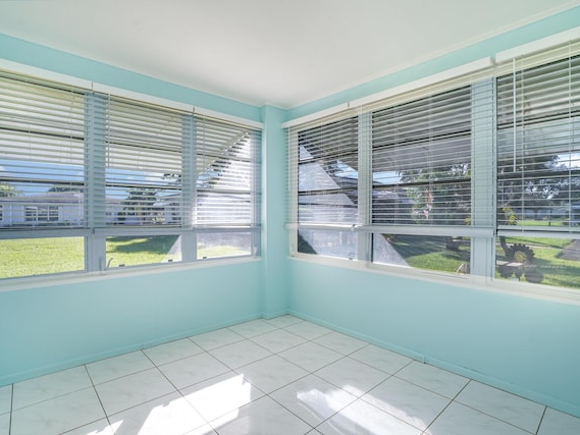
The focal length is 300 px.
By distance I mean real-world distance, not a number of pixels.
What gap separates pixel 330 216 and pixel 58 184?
2611mm

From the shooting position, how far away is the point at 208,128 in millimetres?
3437

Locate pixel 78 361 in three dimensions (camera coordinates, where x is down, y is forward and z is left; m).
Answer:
(1.23, 2.60, 1.80)

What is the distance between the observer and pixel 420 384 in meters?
2.35

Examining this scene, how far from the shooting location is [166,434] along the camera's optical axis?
1827 millimetres

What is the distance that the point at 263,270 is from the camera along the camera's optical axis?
389 centimetres

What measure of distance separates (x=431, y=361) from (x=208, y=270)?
238 centimetres

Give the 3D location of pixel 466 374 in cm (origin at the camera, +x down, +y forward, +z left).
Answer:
(126, 244, -142)

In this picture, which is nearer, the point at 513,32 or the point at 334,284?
the point at 513,32

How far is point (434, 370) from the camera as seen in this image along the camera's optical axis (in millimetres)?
2557

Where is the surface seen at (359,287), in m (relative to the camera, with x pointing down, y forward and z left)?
(0.74, 3.20, -0.73)

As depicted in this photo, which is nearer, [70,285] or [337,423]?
[337,423]

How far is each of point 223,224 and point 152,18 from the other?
6.79 feet

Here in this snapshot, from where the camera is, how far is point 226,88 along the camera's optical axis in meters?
3.35

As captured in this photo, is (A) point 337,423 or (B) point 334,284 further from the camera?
(B) point 334,284

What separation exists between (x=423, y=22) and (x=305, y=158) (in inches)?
74.9

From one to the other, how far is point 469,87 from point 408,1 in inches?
36.6

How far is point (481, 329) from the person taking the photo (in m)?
2.37

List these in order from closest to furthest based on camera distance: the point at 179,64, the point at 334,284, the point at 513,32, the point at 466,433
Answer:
1. the point at 466,433
2. the point at 513,32
3. the point at 179,64
4. the point at 334,284

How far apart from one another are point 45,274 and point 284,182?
2616 millimetres

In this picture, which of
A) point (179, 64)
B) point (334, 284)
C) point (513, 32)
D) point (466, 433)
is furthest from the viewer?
point (334, 284)

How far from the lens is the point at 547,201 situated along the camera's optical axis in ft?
6.90

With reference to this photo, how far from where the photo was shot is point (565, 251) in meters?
2.11
